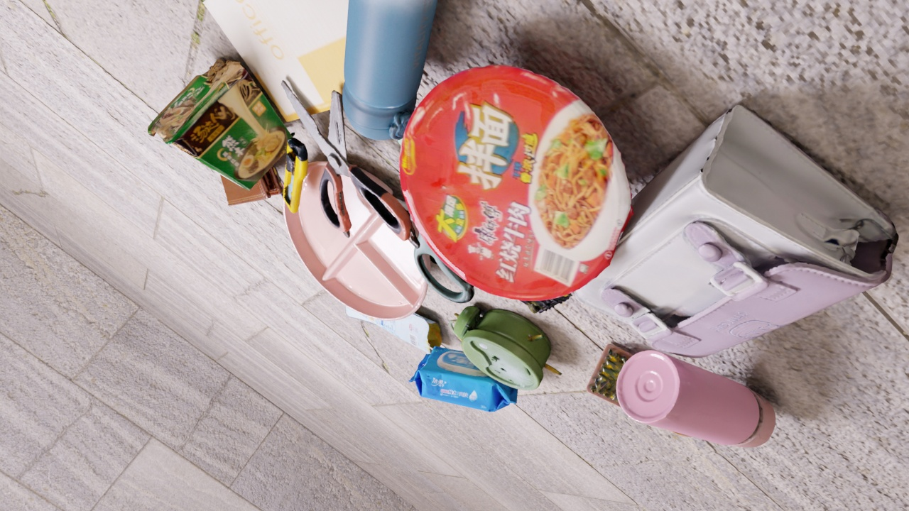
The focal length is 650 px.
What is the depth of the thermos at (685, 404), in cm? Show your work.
Edges: (618, 375), (772, 433)
Real span across the line of sight ≈ 16.0 cm
Span in the image = √((772 - 618)² + (433 - 375)²) = 165 px
Distance = focal length × real span / span in the image = 650 × 16.0 / 165 = 63.0 cm
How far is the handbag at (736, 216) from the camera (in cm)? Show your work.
Edges: (810, 156), (656, 351)
Real span across the line of sight ≈ 18.8 cm
Span in the image = √((810 - 656)² + (351 - 156)²) = 248 px
Distance = focal length × real span / span in the image = 650 × 18.8 / 248 = 49.3 cm
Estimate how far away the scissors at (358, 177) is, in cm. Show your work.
Edges: (282, 80), (416, 242)
Real span across the line of sight ≈ 22.6 cm
Span in the image = √((416 - 282)² + (242 - 80)²) = 210 px
Distance = focal length × real span / span in the image = 650 × 22.6 / 210 = 70.0 cm
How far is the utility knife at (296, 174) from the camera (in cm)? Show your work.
Edges: (298, 140), (291, 212)
Real span across the line of sight ≈ 8.4 cm
Span in the image = √((298 - 291)² + (212 - 140)²) = 72 px
Distance = focal length × real span / span in the image = 650 × 8.4 / 72 = 75.8 cm
